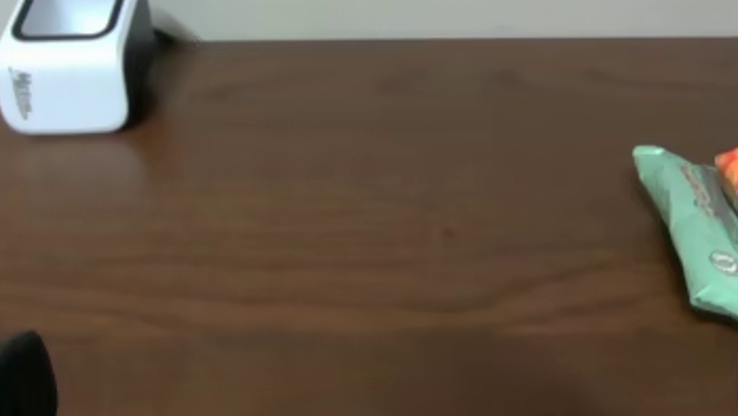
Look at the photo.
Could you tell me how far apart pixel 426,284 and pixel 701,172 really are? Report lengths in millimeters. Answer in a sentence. The vector from pixel 426,284 to pixel 701,172 has a length of 165 mm.
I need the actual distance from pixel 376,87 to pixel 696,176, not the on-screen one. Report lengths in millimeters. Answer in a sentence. In the real scene, pixel 376,87 and pixel 696,176 are separated by 253 mm, point to point.
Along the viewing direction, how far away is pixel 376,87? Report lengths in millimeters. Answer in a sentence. The distance between the camera and pixel 376,87 comes out to 536 mm.
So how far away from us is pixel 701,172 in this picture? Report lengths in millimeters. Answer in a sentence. Along the camera's viewing axis, pixel 701,172 is 372 mm out.
